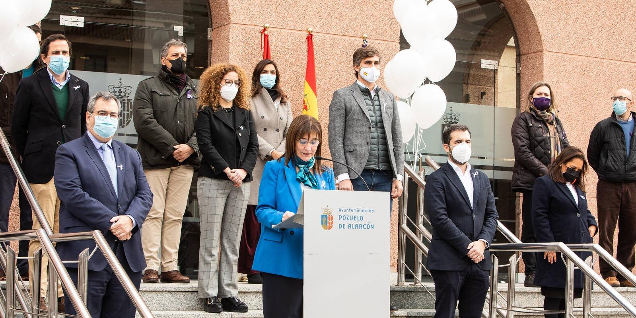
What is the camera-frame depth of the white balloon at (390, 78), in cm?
680.5
